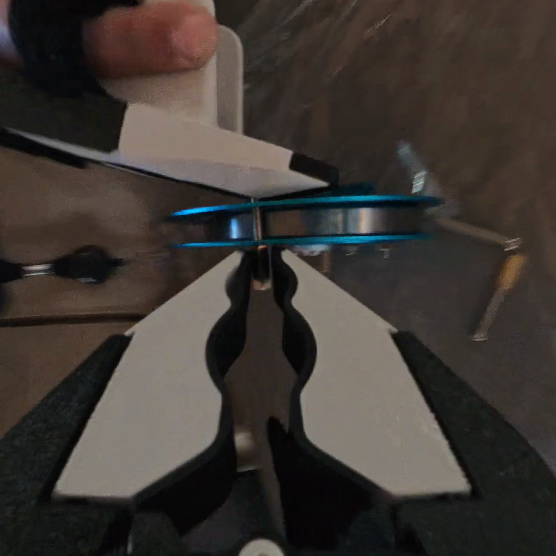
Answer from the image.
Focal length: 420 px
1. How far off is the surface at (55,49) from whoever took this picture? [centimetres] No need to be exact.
Around 12 centimetres.
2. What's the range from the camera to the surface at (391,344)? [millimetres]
The surface at (391,344) sits about 92 millimetres away.
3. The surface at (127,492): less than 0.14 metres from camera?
Yes.
